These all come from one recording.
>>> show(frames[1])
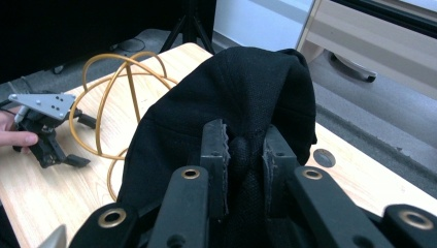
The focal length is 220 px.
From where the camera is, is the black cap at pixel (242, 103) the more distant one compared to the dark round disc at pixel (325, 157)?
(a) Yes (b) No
(b)
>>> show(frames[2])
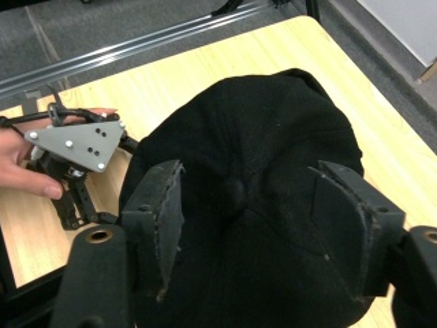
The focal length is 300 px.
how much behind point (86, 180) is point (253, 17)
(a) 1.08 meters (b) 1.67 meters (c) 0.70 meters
(a)
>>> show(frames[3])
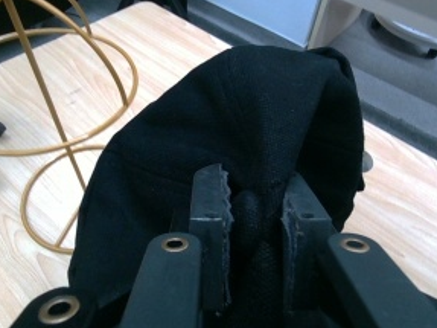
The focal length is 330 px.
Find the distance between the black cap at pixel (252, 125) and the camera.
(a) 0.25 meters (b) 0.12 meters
(b)
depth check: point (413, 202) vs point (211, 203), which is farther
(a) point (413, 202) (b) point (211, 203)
(a)
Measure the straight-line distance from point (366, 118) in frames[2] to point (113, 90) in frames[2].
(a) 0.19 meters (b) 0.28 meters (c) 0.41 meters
(c)
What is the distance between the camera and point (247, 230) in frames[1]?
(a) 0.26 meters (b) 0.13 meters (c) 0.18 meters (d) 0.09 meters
(d)
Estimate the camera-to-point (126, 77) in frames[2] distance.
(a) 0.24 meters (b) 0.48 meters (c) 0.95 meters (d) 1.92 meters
(b)
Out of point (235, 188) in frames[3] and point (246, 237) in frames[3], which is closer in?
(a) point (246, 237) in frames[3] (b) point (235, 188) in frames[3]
(a)
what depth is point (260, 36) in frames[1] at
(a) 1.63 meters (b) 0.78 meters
(a)
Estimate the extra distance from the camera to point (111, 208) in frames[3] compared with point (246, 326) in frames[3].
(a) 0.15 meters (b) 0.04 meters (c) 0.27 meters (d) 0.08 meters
(d)
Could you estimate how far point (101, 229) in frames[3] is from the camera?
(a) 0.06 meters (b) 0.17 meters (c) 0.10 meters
(b)
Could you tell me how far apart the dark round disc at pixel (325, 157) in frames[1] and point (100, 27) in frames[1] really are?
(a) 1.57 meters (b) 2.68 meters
(a)
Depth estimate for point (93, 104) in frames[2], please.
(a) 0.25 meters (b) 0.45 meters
(b)
